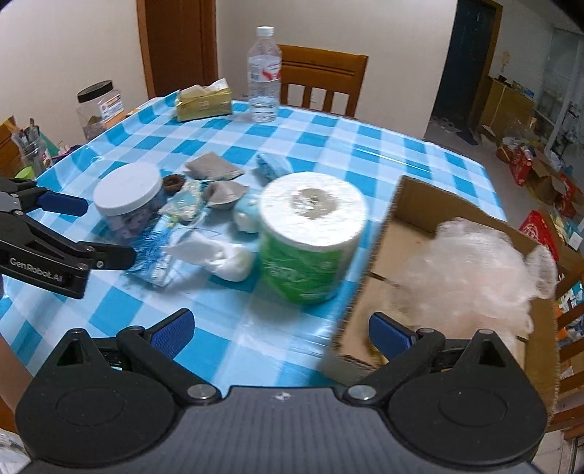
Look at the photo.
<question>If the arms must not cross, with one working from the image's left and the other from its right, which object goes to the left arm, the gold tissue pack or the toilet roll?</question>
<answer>The gold tissue pack.</answer>
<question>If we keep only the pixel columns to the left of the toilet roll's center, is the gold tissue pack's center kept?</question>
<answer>Yes.</answer>
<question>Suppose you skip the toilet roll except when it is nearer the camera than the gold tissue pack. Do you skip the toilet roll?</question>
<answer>No.</answer>
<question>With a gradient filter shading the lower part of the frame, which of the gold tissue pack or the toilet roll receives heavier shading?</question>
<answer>The toilet roll.</answer>
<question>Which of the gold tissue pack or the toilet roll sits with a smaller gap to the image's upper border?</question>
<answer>The gold tissue pack.</answer>
